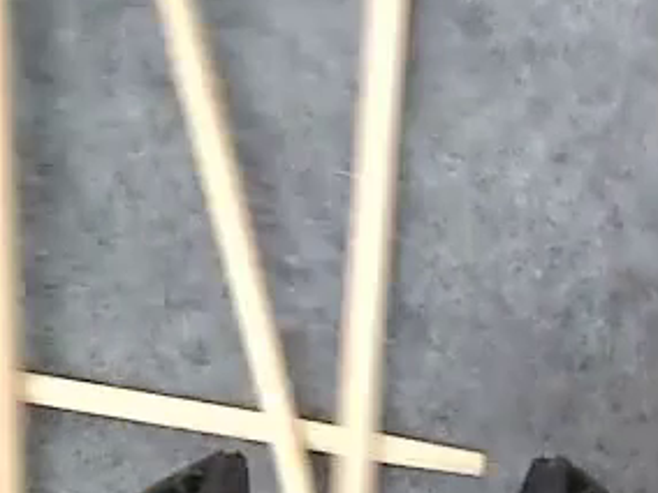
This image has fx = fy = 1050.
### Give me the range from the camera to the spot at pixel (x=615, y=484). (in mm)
About 209 millimetres

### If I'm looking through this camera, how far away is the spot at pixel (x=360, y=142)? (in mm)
About 201 millimetres

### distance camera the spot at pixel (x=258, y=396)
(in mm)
About 202 millimetres

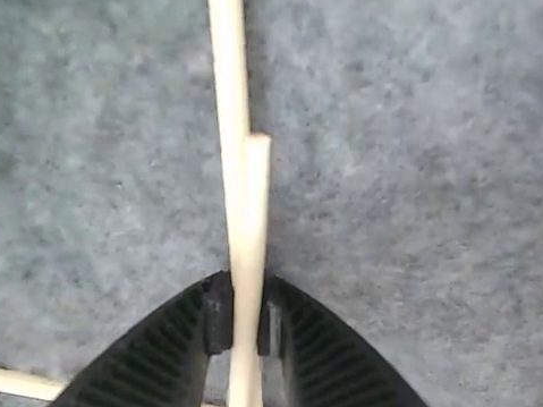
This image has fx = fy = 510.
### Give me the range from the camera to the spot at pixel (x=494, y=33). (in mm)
About 106 millimetres

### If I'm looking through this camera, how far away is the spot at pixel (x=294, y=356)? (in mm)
About 103 millimetres

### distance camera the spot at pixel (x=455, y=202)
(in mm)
About 123 millimetres

